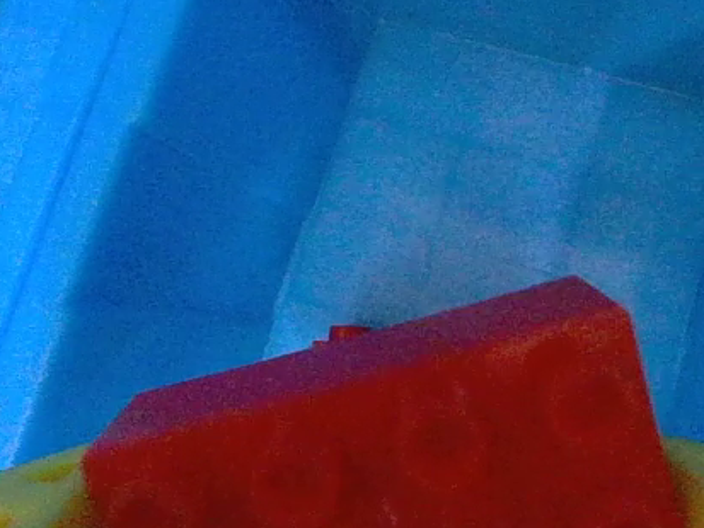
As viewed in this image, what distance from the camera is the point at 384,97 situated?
22.5 cm

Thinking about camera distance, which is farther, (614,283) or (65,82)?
(614,283)

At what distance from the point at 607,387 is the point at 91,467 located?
5.7 centimetres

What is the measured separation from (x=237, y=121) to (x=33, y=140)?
0.047 meters

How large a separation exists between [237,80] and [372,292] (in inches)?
3.60

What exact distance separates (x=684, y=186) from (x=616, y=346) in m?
0.155

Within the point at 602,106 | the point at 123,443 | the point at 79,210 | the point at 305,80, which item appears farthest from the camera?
the point at 602,106

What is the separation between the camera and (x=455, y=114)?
0.720 ft

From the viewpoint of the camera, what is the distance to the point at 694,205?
20.2 centimetres

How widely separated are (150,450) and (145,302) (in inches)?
3.08

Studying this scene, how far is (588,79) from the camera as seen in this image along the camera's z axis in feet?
0.690

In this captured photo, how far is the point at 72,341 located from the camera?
0.128 m

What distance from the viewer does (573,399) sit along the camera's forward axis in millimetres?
73

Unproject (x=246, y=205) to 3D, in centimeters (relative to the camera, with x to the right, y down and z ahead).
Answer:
(-2.8, -1.6, 18.0)

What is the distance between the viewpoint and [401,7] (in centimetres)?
21.0

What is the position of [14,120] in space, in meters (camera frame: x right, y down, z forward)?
(-0.130, -0.056, 0.258)

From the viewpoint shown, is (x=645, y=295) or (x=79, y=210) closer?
(x=79, y=210)

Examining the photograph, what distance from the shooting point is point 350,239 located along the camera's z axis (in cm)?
22.4

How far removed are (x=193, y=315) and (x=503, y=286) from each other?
0.320ft

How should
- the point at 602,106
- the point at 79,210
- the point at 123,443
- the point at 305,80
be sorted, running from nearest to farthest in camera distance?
the point at 123,443 → the point at 79,210 → the point at 305,80 → the point at 602,106

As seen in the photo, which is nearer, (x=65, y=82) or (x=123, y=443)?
(x=123, y=443)

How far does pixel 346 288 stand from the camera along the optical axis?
22.3 centimetres

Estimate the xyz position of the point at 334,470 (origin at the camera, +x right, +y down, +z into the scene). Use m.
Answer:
(-0.002, 0.022, 0.073)
